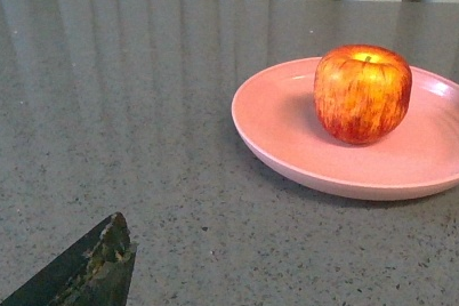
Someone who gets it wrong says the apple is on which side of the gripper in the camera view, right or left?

left

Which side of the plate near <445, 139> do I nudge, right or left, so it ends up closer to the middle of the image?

right

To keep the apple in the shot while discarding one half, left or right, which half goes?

left

